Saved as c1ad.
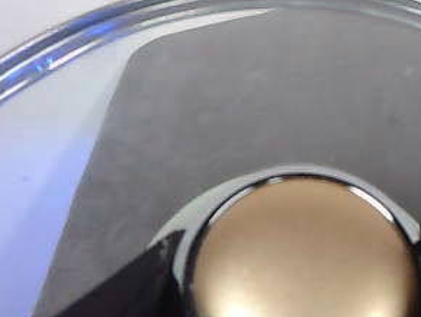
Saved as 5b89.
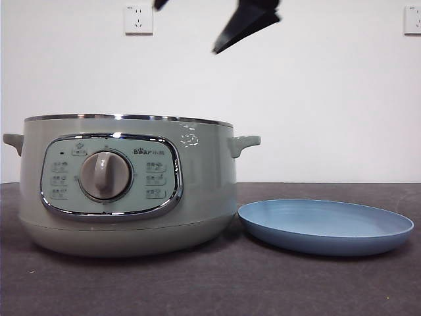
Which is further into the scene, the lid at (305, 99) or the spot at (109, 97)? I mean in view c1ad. spot at (109, 97)
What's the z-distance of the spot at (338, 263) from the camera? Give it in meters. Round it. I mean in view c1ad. 0.10
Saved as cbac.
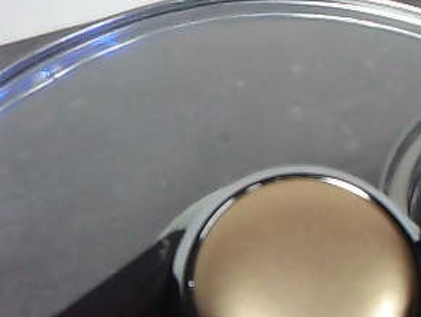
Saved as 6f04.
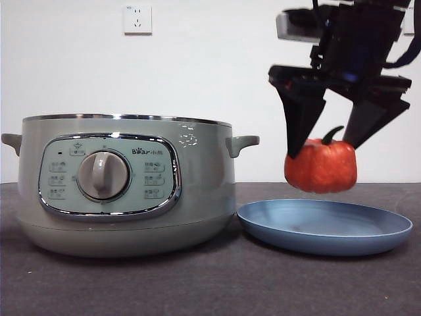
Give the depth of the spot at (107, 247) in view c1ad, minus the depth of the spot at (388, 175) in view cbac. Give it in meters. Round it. 0.26
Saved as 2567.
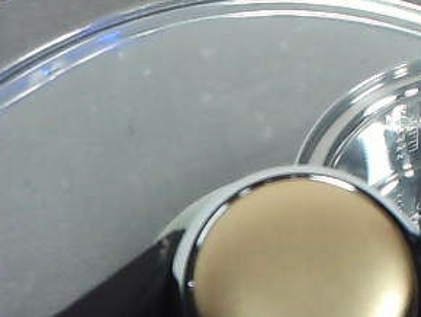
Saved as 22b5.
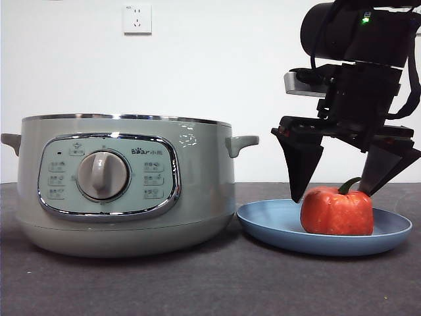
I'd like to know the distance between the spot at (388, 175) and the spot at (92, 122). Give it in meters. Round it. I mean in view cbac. 0.41
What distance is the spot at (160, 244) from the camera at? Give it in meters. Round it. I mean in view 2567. 0.12
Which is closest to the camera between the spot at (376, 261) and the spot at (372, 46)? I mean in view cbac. spot at (376, 261)
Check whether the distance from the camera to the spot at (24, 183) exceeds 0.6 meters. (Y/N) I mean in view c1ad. Y
